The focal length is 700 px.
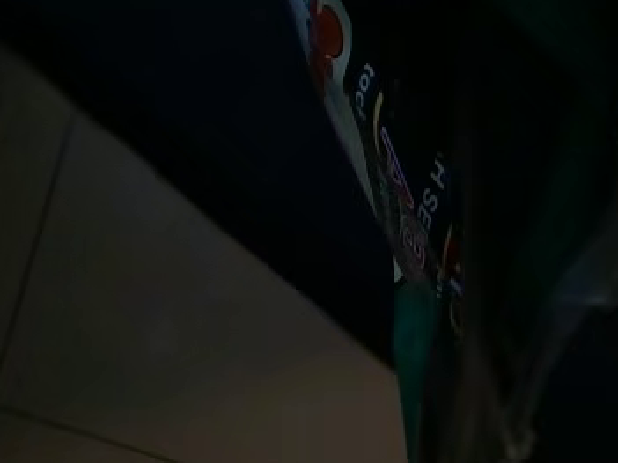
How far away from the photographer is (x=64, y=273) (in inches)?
29.46

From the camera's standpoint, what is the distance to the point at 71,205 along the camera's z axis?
2.404 ft

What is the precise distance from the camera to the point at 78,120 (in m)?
0.716

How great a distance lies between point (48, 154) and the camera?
28.57 inches
